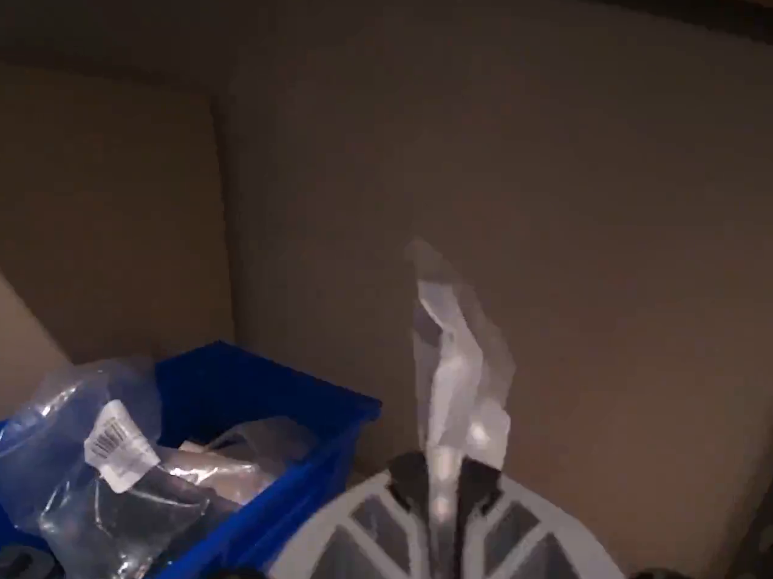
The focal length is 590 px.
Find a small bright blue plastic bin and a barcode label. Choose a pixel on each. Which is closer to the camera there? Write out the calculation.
Small bright blue plastic bin: pixel (217, 386), depth ≈ 32.6 cm
Barcode label: pixel (120, 453), depth ≈ 21.4 cm
Comparison: 21.4 < 32.6
Answer: barcode label
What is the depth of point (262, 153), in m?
0.415
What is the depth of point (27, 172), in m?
0.252
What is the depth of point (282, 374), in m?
0.318
